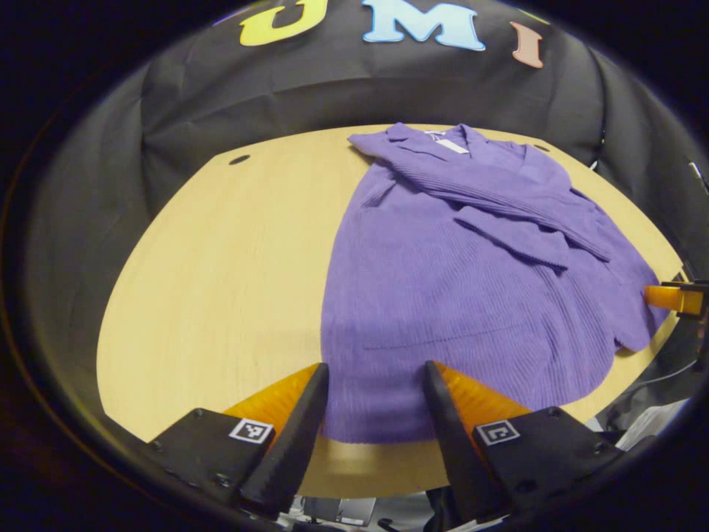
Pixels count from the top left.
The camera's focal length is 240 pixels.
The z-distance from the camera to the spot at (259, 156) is 526 mm.
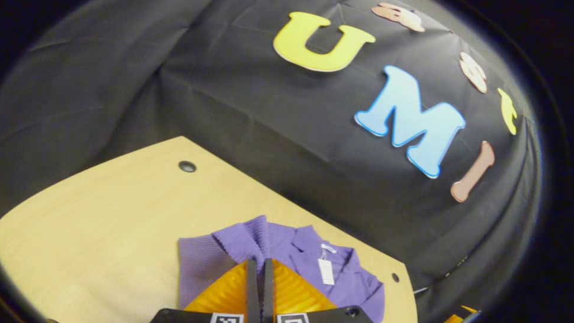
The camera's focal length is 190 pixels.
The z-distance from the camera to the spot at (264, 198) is 613 mm.
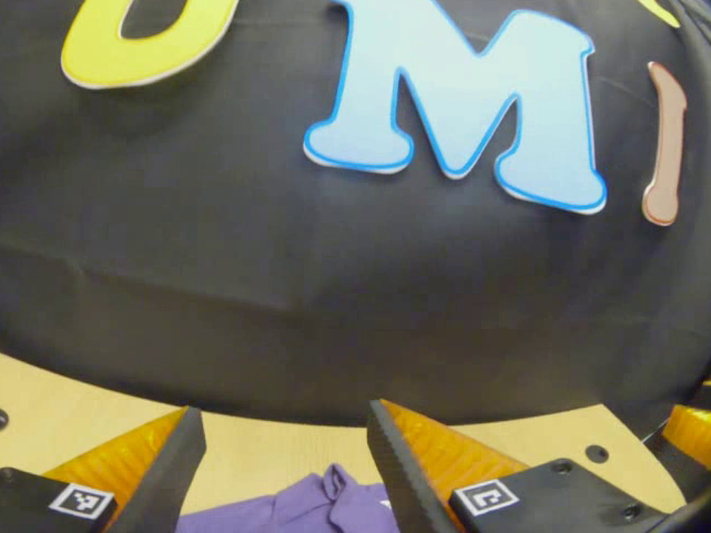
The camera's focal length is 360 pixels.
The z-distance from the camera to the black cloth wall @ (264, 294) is 421 mm.
